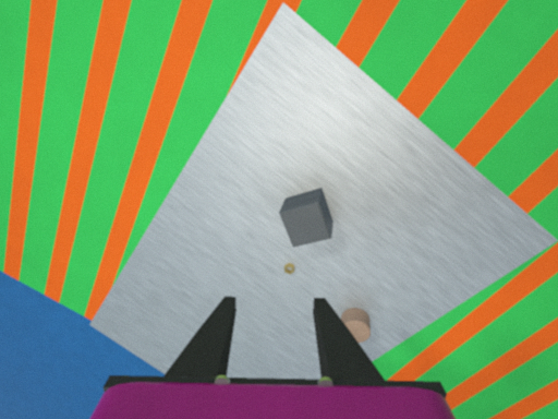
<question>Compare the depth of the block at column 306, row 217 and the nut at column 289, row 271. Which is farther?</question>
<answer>The nut</answer>
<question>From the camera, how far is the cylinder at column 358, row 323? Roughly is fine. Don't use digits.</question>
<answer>Three hundred nineteen millimetres</answer>
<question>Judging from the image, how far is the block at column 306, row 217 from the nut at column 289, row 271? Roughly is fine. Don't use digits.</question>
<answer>Eighty-four millimetres</answer>
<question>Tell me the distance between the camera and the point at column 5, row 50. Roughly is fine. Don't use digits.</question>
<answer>Two hundred ninety-seven millimetres</answer>
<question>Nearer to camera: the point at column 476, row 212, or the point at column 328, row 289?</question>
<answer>The point at column 476, row 212</answer>
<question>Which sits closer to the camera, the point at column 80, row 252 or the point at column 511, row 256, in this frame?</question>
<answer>The point at column 511, row 256</answer>
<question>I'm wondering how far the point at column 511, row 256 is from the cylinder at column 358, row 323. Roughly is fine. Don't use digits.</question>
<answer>One hundred forty-three millimetres</answer>
